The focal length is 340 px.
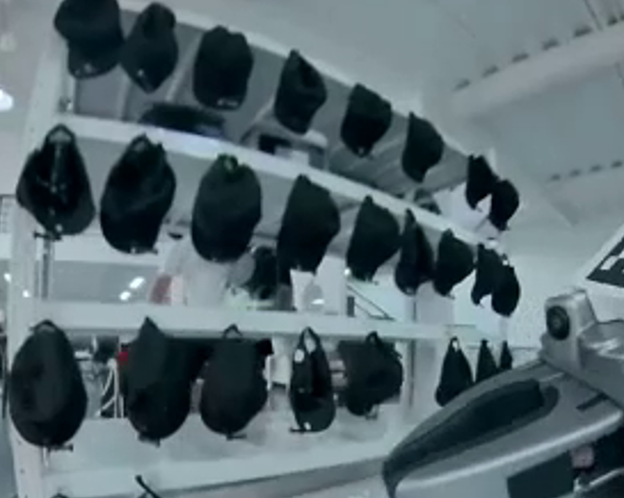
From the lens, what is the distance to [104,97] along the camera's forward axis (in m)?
1.144

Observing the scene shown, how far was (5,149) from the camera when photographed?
4594 millimetres

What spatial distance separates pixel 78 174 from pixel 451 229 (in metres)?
1.280

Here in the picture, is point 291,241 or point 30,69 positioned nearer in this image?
point 291,241

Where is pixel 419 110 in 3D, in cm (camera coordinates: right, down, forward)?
(75.9, -98.6, 255.7)

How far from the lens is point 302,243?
90.6cm

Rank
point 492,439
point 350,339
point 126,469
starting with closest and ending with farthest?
point 492,439, point 126,469, point 350,339

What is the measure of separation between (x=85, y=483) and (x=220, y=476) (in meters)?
0.316

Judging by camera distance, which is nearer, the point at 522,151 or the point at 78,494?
the point at 78,494

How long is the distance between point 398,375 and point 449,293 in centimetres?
52.0

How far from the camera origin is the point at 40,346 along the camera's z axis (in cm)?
46.1

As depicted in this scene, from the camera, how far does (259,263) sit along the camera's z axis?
5.300ft

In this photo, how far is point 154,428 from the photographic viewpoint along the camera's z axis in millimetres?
573

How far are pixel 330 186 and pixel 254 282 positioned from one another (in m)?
0.719

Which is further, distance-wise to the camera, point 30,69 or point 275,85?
point 30,69

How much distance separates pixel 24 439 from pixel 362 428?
3.200ft

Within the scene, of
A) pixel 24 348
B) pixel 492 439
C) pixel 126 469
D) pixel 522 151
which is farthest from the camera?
pixel 522 151

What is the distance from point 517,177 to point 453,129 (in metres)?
1.256

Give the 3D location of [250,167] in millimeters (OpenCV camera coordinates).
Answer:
(-137, -192, 828)

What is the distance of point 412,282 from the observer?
3.798ft

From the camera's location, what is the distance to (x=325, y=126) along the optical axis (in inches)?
52.59

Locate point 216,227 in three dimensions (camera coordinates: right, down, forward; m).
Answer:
(-0.209, -0.054, 0.769)

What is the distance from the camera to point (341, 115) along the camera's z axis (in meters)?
1.314
